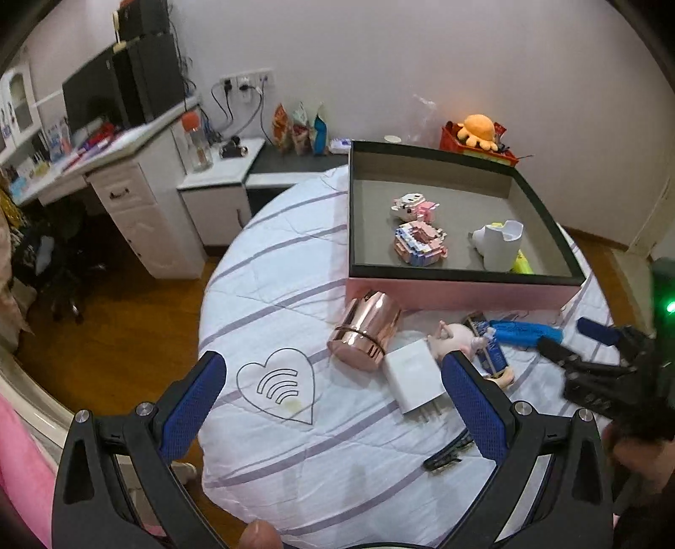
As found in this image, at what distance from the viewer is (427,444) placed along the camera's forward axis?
0.543ft

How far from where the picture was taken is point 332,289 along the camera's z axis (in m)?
0.255

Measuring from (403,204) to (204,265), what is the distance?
1168mm

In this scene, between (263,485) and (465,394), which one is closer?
(465,394)

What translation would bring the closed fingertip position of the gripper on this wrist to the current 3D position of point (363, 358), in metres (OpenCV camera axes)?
(0.025, 0.025, 0.057)

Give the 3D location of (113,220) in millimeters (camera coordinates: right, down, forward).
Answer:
(-924, -245, 796)

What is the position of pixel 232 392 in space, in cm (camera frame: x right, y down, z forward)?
(-8.3, 9.6, 19.1)

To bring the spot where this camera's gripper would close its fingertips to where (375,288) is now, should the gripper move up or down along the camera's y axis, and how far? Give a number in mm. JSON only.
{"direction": "up", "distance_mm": 26}

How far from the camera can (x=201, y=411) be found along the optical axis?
0.261 feet

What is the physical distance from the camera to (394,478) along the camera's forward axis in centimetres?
15.0

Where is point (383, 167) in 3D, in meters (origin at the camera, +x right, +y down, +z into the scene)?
(0.078, -0.167, 0.363)

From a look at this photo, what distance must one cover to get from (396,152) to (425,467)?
1.260 ft

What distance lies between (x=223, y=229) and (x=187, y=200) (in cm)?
21.5

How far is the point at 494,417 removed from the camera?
61mm

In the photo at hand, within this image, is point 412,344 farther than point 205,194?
No

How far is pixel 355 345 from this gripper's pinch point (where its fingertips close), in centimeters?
5.5

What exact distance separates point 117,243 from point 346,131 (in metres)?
1.627

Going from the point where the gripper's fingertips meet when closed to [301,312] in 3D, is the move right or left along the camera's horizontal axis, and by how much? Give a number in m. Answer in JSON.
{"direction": "left", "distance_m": 0.027}

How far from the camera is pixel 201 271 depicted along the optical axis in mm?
1179

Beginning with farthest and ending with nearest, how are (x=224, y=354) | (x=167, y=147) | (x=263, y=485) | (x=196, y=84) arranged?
(x=196, y=84)
(x=167, y=147)
(x=224, y=354)
(x=263, y=485)

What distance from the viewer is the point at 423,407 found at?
0.185 metres

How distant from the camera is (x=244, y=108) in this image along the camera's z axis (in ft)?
3.178

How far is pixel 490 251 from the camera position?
0.798 ft

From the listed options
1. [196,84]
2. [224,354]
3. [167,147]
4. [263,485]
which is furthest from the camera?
[196,84]

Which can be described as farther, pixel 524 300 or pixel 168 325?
pixel 168 325

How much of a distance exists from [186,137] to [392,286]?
1036 mm

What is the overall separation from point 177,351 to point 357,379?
40.29 inches
